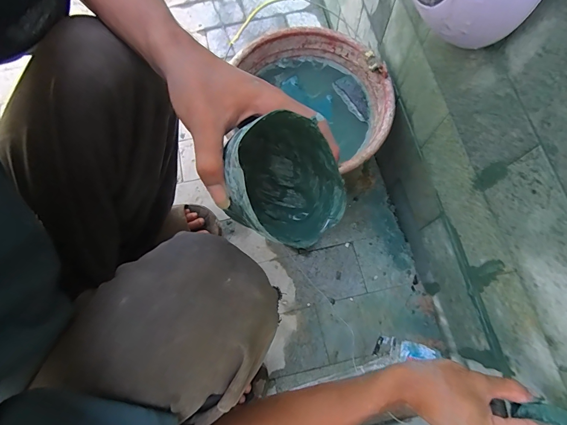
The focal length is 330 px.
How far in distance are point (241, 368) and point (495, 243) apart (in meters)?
0.32

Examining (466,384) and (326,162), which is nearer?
(326,162)

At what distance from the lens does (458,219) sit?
44.7cm

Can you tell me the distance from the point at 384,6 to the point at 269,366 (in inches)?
24.23

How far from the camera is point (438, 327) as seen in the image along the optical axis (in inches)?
23.02

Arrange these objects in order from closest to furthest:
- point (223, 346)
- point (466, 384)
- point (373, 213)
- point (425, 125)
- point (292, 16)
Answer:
point (223, 346) < point (466, 384) < point (425, 125) < point (373, 213) < point (292, 16)

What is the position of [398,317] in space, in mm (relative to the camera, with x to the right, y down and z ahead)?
(205, 187, 597)

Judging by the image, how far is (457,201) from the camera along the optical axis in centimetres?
44.0

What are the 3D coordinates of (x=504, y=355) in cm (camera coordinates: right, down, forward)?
(27.5, 17.8, 41.6)

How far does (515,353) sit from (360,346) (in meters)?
0.24

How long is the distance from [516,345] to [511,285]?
7.5 cm

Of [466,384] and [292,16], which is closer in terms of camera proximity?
[466,384]

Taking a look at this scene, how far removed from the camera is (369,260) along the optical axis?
631 millimetres

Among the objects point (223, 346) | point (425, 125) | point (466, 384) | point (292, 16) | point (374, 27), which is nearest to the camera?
point (223, 346)

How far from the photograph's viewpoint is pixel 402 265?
624mm

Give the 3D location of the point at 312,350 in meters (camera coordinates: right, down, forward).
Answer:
(0.050, 0.241, 0.583)

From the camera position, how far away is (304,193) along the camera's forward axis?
28.3 cm

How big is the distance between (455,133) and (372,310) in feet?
1.11

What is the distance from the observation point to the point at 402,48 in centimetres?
49.4

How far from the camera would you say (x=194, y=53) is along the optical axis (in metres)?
0.25

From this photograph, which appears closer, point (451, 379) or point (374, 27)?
point (451, 379)

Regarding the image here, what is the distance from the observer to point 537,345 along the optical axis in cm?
35.1

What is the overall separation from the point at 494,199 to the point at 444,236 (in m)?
0.14
